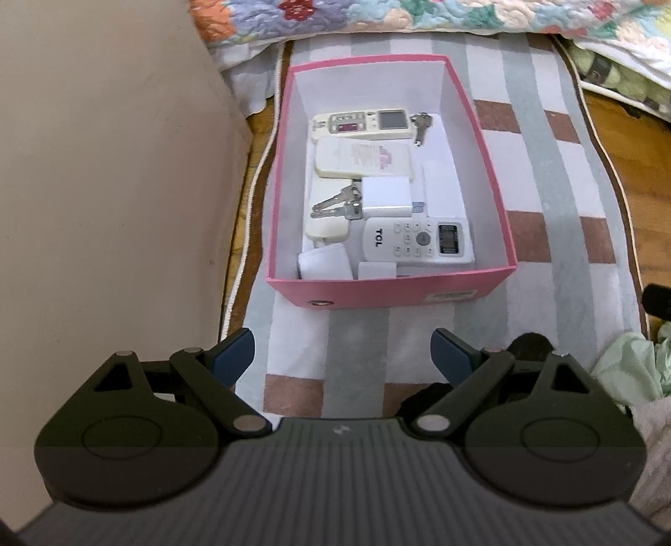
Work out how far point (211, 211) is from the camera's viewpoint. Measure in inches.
~13.5 inches

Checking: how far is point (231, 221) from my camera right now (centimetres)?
~39.3 centimetres

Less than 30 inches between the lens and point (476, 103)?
yes

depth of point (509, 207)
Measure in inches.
~14.1 inches

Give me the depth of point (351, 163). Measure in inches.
~14.5 inches

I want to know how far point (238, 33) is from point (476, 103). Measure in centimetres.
~37.3 centimetres

